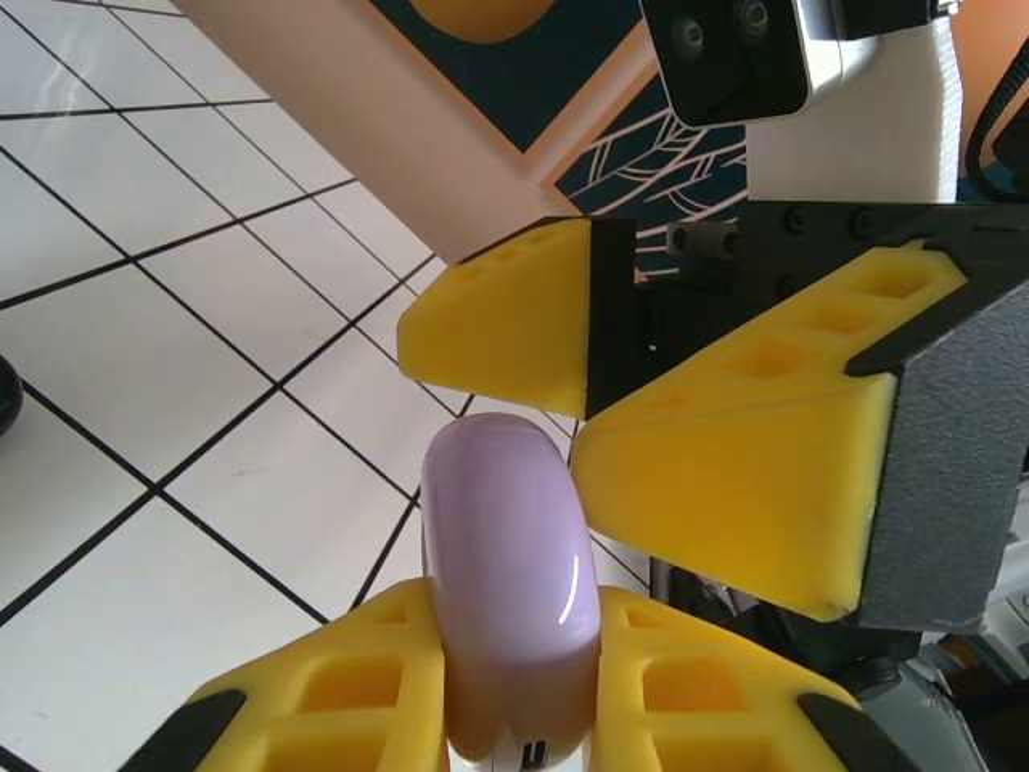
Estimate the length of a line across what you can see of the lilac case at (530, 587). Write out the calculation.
Real span ≈ 1.9 cm
Edge pixels: (433, 601), (597, 579)
Span in the image = sqrt((597 - 433)^2 + (601 - 579)^2) = 165 px
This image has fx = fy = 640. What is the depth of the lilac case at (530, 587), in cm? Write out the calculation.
Distance from the camera = focal length * real span / span in the image = 640 * 1.9 / 165 = 7.4 cm
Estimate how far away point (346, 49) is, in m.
0.617
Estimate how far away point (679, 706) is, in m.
0.070
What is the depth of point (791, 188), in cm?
14.8
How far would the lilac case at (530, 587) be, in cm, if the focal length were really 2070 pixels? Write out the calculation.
Distance from the camera = focal length * real span / span in the image = 2070 * 1.9 / 165 = 23.8 cm
